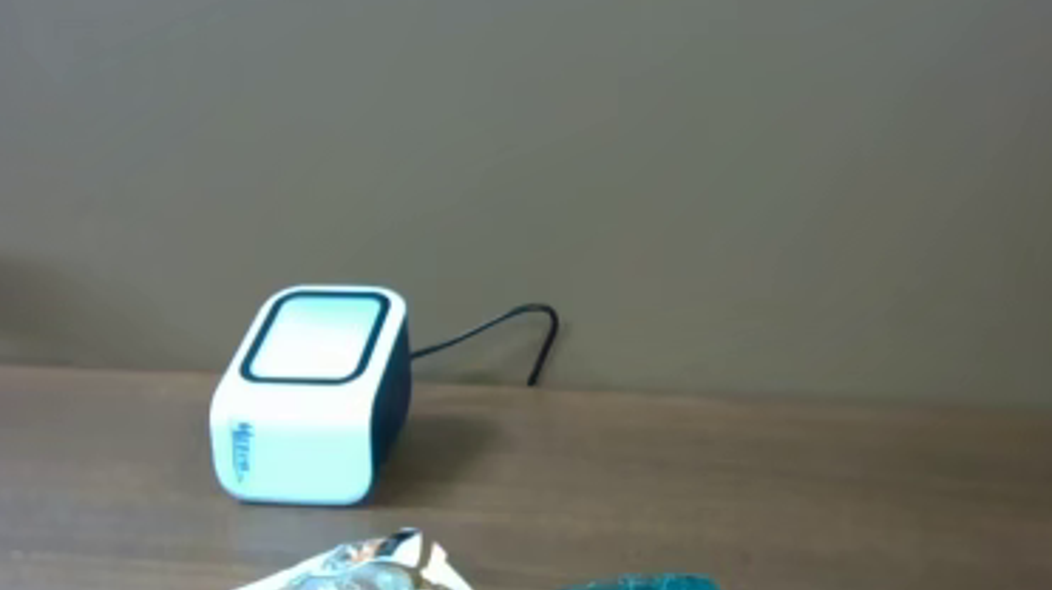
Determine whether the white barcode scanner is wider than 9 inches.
Nope.

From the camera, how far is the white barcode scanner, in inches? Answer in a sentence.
The depth is 19.0 inches.

